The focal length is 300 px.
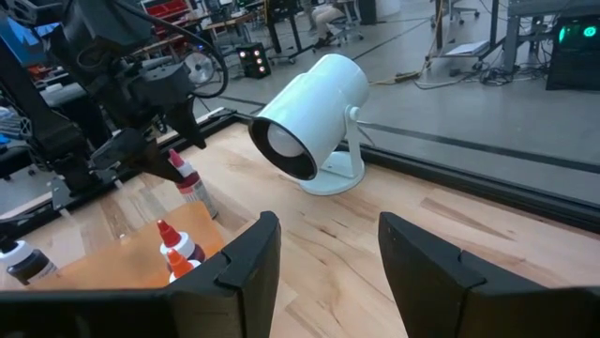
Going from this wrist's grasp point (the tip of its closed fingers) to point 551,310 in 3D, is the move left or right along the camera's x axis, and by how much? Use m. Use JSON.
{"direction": "right", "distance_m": 0.023}

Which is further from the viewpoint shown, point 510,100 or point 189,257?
point 510,100

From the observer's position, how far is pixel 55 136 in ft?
1.82

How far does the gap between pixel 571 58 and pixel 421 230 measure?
296.1 cm

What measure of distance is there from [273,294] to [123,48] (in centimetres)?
31.8

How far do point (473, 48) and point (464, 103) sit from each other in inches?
35.68

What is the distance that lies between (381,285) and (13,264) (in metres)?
0.41

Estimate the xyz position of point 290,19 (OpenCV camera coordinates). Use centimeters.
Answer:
(-16.1, -222.9, 445.5)

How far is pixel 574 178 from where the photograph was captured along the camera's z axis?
4.993ft

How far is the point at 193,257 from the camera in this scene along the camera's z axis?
278 millimetres

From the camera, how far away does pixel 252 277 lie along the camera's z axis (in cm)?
6.8

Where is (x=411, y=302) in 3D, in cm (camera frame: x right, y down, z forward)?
(2.9, 3.5, 8.1)

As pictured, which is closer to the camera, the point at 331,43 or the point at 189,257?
the point at 189,257

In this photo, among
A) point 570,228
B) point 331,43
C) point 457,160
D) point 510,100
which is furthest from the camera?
point 331,43

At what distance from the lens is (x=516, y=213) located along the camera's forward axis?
0.33m

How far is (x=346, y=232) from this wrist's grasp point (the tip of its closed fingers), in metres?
0.27

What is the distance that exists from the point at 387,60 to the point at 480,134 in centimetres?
190.6

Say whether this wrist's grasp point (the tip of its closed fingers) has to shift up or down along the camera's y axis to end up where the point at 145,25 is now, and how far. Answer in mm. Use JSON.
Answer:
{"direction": "up", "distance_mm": 172}

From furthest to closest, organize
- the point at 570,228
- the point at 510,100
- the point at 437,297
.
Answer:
the point at 510,100
the point at 570,228
the point at 437,297

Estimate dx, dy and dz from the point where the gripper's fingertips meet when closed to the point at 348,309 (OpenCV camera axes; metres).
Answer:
(0.034, 0.113, 0.178)

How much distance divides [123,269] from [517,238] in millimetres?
445

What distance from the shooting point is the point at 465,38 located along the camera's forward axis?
323.4cm

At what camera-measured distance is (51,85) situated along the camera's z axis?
1.18 m

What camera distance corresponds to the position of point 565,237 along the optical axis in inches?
11.46

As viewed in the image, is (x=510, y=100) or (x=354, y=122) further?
(x=510, y=100)

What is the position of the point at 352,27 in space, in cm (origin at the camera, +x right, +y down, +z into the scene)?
(80.1, -224.7, 475.7)

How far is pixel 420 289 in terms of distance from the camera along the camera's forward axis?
0.07 metres
